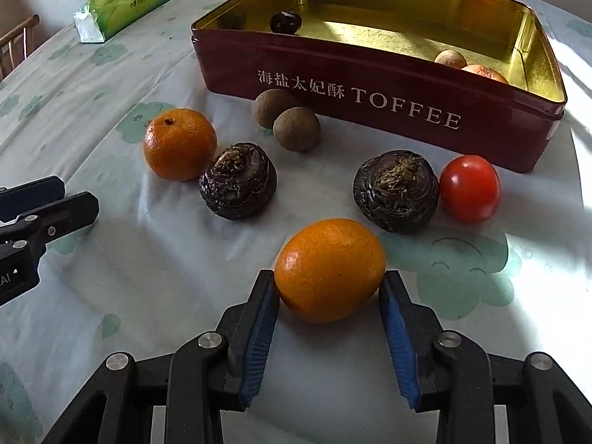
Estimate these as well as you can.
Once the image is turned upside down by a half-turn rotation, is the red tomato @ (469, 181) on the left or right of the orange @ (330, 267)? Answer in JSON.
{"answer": "left"}
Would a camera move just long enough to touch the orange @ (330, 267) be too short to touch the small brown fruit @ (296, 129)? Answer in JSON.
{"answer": "yes"}
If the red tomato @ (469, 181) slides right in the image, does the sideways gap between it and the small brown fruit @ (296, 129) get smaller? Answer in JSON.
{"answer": "no"}
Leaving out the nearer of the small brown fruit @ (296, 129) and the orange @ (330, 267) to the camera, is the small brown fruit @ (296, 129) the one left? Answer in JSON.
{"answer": "yes"}
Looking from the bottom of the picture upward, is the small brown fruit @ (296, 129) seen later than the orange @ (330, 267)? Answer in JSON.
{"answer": "yes"}
